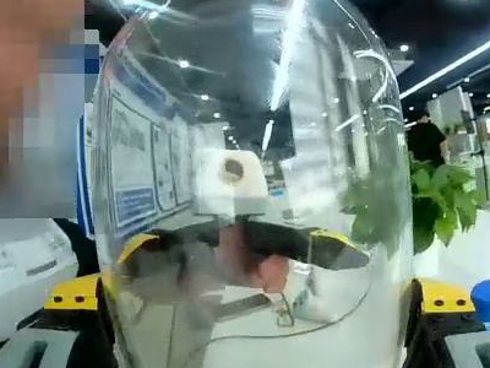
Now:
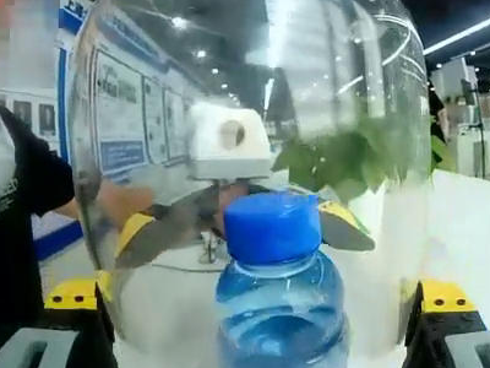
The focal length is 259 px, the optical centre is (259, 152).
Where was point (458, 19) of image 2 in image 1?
[453, 49]
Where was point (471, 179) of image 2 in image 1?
[488, 212]
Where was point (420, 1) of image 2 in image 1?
[418, 34]
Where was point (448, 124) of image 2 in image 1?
[450, 154]
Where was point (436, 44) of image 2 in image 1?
[432, 75]
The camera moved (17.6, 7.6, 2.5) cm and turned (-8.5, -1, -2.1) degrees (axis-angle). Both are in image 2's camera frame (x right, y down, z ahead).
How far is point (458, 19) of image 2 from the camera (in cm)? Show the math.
In image 1: (453, 49)
Lens distortion: too large to triangulate
Depth ≈ 261.5 cm
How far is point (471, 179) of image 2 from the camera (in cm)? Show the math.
In image 1: (488, 212)
Lens distortion: too large to triangulate
Depth ≈ 77.2 cm
